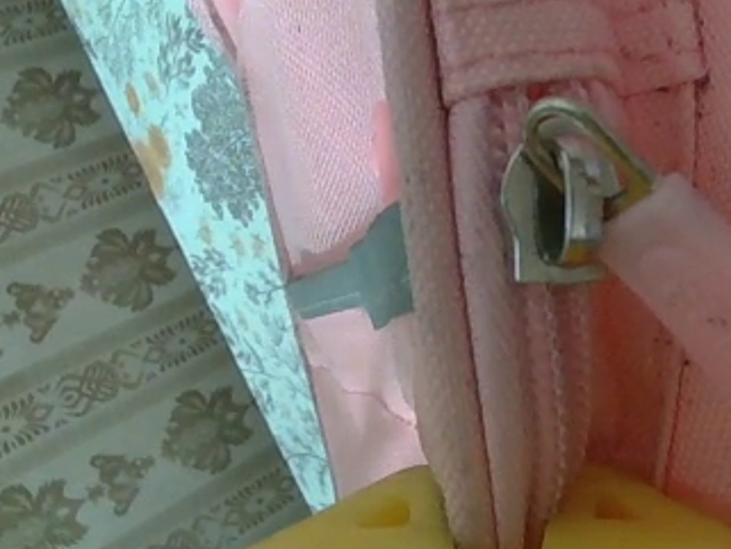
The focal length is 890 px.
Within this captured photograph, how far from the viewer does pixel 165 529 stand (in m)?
0.713

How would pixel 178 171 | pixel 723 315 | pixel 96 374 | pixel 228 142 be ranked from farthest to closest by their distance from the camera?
1. pixel 96 374
2. pixel 178 171
3. pixel 228 142
4. pixel 723 315

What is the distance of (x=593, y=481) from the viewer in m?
0.085

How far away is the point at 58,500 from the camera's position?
68.7cm

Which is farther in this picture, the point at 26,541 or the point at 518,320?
the point at 26,541

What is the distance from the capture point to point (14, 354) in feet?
2.264

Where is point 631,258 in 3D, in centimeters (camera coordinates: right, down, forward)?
(2.1, -0.1, 7.0)

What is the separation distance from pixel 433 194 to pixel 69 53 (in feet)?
2.402

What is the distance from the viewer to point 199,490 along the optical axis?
2.389 ft

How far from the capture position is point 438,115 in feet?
0.230

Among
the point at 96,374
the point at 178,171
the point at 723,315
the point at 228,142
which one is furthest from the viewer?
the point at 96,374

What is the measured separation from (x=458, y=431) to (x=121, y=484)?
2.206 ft

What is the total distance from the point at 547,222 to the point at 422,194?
0.40 inches

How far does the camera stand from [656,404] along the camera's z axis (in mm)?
84

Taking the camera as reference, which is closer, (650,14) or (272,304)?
(650,14)

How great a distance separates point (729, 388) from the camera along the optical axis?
73 mm

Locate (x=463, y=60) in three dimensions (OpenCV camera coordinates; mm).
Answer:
(8, -17, 68)

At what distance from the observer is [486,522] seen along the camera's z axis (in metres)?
0.077

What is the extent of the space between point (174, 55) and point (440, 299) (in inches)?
19.44

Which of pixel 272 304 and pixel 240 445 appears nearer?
pixel 272 304

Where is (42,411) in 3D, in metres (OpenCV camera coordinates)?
(-0.231, 0.096, 0.691)

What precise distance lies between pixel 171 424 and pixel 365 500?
2.182 feet
